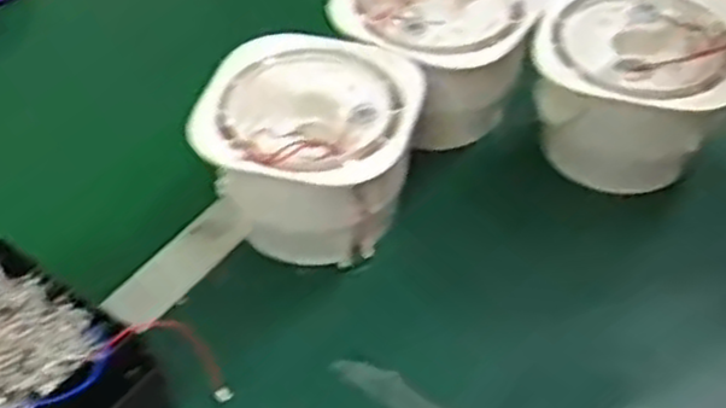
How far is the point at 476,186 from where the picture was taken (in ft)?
2.301

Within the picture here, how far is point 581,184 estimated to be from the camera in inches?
26.56

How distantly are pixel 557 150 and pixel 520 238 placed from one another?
0.277 ft

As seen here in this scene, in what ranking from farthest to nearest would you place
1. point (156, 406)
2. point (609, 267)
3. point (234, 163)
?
point (609, 267)
point (234, 163)
point (156, 406)

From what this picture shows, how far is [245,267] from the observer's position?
631mm

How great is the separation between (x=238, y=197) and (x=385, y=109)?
11.2 centimetres

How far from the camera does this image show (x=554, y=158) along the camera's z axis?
66.7cm

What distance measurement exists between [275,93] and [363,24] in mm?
90

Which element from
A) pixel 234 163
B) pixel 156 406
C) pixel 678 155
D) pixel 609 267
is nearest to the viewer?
pixel 156 406

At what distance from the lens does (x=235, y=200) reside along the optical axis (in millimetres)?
614

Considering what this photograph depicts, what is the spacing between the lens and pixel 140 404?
51.5 cm

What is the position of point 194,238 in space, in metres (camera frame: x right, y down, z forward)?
(-0.117, 0.024, 0.645)

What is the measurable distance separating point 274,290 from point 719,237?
32.0cm

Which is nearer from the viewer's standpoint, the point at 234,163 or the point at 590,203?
the point at 234,163

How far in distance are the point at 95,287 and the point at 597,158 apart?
1.913ft

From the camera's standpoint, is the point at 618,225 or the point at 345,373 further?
the point at 618,225

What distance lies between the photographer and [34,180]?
3.108 feet

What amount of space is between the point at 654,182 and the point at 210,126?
0.310 m

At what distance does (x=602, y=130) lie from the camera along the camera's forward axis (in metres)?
0.627

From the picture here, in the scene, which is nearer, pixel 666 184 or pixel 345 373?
pixel 345 373

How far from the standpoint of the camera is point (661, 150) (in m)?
0.628

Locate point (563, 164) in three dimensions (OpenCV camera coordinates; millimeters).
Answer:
(142, -28, 666)

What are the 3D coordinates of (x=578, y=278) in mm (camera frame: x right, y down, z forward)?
(161, 56, 704)
